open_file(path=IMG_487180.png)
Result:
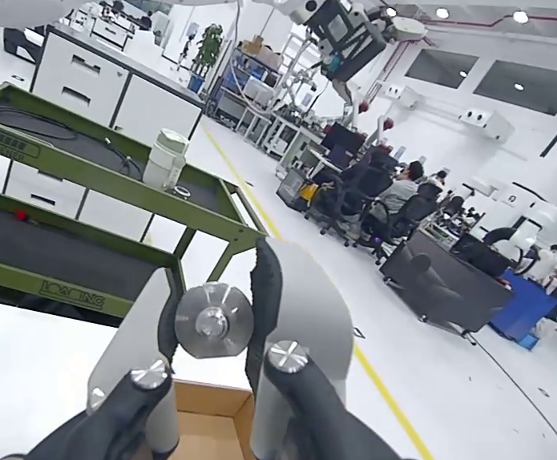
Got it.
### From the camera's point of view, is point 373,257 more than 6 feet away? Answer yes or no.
yes

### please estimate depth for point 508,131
21.2 feet

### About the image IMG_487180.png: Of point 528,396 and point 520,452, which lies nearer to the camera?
point 520,452

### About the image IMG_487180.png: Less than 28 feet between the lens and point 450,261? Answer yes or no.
yes

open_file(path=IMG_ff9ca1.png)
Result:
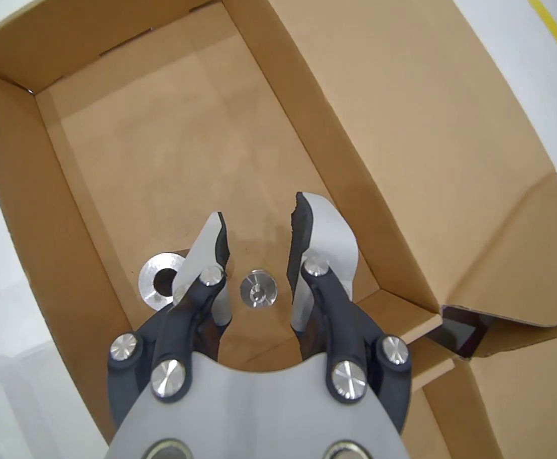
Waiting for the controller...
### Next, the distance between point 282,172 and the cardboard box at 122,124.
0.5 feet

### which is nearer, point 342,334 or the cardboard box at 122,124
point 342,334

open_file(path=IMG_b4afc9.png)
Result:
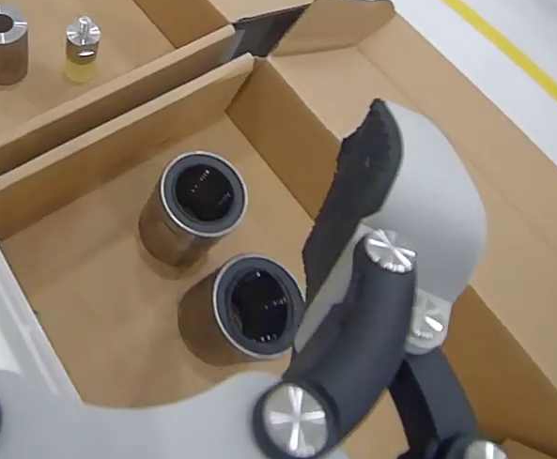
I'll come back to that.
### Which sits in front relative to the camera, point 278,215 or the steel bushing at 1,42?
the steel bushing at 1,42

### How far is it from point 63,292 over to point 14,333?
0.3 feet

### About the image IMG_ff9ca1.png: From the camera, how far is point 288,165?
0.7 feet

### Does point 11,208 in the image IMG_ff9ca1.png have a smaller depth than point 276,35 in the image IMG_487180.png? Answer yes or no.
yes

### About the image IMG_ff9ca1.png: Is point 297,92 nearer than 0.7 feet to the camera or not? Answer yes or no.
yes

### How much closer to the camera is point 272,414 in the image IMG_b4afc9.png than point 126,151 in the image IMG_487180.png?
3.4 feet

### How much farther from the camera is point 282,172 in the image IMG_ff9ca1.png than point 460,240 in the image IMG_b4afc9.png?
0.4 feet

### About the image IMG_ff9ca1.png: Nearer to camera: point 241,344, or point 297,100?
point 297,100

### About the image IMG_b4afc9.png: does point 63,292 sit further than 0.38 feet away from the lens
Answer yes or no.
yes

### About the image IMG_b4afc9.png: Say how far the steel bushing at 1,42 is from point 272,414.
1.0 feet

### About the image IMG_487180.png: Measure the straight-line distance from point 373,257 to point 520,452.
8.8 feet

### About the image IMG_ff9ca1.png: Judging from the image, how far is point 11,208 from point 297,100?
0.7 feet

